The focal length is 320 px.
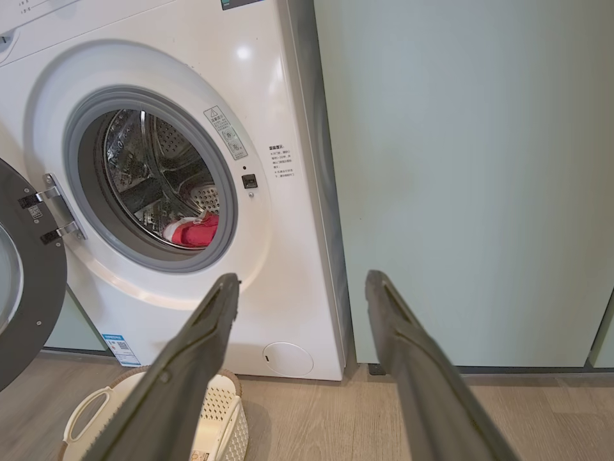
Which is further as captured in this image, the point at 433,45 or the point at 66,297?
the point at 66,297

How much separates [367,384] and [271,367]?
0.214 metres

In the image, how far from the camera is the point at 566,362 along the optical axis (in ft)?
1.837

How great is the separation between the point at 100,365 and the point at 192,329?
1059mm

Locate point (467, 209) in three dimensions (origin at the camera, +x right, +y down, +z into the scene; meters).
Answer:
(0.231, -0.030, 0.453)

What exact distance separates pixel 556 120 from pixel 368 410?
59.0 centimetres

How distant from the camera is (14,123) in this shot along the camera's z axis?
49.1 cm

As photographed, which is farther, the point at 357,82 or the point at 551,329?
the point at 551,329

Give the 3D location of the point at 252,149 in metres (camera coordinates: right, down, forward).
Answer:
(-0.083, -0.122, 0.469)

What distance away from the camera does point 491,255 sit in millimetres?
482

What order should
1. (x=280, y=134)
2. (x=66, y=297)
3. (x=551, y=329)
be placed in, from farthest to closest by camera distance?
(x=66, y=297) > (x=551, y=329) > (x=280, y=134)

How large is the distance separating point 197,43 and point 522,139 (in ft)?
1.439

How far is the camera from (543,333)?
0.537 meters

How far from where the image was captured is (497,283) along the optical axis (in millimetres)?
504

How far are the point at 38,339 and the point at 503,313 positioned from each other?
2.726 ft

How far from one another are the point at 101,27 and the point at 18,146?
0.911 ft

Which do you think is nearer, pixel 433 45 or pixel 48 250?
pixel 433 45

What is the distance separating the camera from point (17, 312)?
504 mm

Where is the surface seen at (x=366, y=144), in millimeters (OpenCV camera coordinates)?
(81, -118, 431)

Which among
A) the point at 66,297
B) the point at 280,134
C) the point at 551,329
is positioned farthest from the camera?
the point at 66,297

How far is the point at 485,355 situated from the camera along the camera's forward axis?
0.577 m

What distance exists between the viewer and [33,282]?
0.525 meters

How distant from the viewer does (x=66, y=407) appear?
0.770 meters
